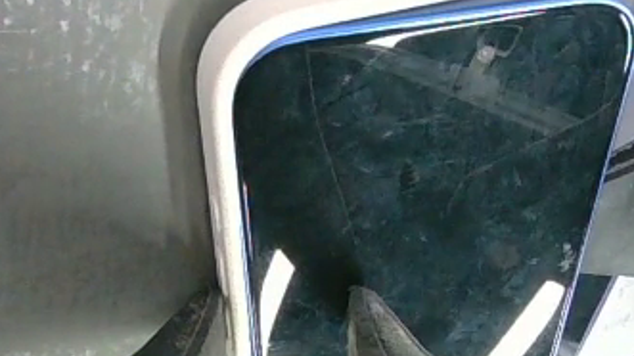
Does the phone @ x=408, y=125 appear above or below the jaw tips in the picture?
Above

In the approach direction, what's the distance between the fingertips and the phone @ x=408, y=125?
11 millimeters

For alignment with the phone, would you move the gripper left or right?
Right

